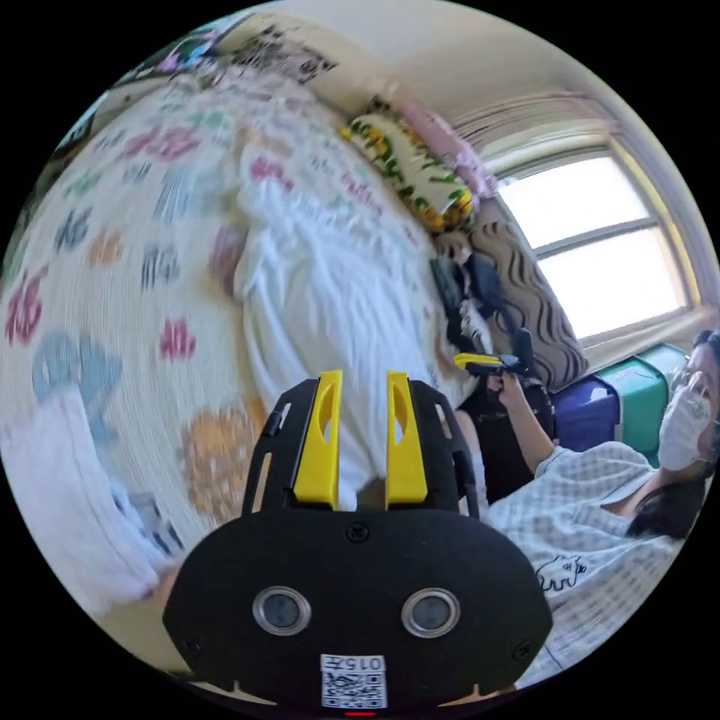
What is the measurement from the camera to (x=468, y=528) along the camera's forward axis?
44mm

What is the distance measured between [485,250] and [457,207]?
0.345 meters

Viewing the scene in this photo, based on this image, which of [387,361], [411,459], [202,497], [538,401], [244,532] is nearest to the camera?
[244,532]

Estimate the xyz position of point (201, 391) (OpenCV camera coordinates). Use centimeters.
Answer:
(-24.0, 3.8, 25.5)

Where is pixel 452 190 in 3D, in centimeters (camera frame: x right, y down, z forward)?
(51.8, -103.0, 90.7)

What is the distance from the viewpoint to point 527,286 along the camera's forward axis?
106.1cm

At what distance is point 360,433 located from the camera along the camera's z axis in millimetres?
391

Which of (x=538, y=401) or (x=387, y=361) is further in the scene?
(x=538, y=401)

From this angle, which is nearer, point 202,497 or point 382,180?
point 202,497

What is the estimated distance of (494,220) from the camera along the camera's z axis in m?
1.110

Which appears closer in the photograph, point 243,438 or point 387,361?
point 243,438

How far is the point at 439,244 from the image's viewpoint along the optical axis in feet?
4.131

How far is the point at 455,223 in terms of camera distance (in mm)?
1214

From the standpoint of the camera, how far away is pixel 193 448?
22.9cm

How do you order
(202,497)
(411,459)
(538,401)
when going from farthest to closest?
(538,401), (202,497), (411,459)

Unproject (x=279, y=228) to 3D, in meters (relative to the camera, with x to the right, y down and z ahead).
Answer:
(-0.171, -0.279, 0.352)

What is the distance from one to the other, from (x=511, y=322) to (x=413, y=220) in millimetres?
893

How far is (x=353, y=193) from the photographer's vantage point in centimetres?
64.2

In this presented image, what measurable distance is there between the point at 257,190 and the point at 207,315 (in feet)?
1.011

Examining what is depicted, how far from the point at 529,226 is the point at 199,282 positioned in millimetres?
2109

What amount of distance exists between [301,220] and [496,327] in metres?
1.267

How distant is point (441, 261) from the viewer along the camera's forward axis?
104.7 cm

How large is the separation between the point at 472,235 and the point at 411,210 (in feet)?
1.577
